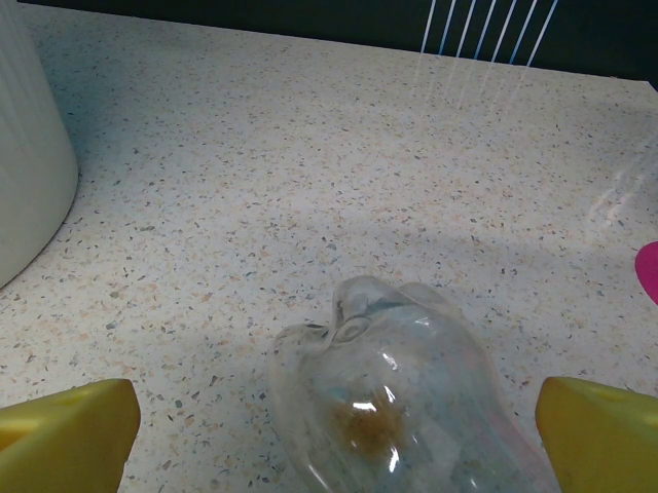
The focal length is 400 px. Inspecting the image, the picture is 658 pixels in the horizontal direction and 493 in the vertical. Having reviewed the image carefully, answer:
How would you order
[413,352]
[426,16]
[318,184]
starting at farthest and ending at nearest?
[426,16] → [318,184] → [413,352]

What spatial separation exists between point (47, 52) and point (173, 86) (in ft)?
0.406

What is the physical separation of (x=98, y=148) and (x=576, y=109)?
384mm

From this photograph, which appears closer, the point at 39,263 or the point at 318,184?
the point at 39,263

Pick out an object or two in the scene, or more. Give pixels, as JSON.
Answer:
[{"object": "clear bottle", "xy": [401, 411]}]

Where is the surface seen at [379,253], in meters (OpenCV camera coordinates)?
(0.027, 0.001, 0.221)

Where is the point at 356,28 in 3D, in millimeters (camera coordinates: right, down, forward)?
(26, -225, 404)

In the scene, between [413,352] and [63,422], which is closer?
[63,422]

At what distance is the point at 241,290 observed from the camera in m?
0.198

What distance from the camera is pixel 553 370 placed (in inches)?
7.16

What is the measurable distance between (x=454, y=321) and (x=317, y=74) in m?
0.262

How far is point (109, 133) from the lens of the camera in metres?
0.274

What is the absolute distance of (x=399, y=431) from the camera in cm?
15.2

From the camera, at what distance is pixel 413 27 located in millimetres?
396

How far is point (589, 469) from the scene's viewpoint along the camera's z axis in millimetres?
76

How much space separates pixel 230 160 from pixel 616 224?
25.1cm

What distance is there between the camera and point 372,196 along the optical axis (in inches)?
9.93

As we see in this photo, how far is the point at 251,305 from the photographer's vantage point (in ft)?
0.631
